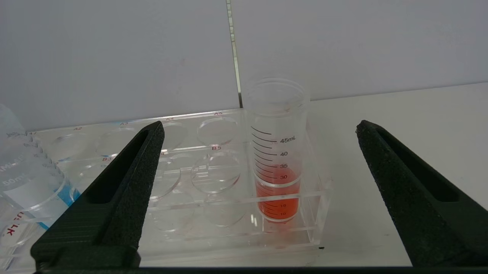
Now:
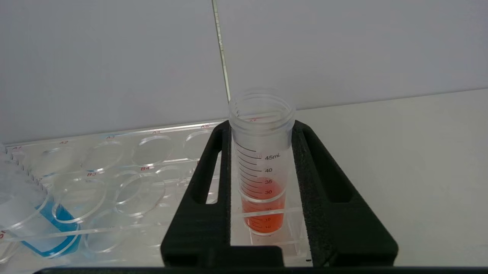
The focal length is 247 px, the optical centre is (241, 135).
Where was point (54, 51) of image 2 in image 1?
[68, 35]
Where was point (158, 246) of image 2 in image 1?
[171, 231]
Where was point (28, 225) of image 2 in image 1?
[46, 207]
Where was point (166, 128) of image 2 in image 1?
[178, 115]
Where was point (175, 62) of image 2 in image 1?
[189, 48]
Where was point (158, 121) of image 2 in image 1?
[170, 108]
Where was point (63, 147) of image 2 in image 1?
[77, 133]
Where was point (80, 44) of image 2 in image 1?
[93, 28]
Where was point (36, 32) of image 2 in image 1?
[49, 15]
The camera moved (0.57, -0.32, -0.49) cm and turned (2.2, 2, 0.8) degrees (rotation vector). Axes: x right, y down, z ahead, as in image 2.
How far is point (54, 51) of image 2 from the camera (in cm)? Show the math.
In image 1: (68, 35)
Lens distortion: small
Without the rotation = (68, 35) rotated by (-2.2, -2, -0.8) degrees = (56, 46)
Disparity in y = 46 - 51 = -5 px, too small to triangulate
Estimated depth ≈ 24.8 cm
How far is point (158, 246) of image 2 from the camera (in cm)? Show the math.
In image 1: (171, 231)
Lens distortion: small
Without the rotation = (171, 231) rotated by (-2.2, -2, -0.8) degrees = (162, 244)
Disparity in x = 162 - 158 = 4 px, too small to triangulate
Estimated depth ≈ 19.8 cm
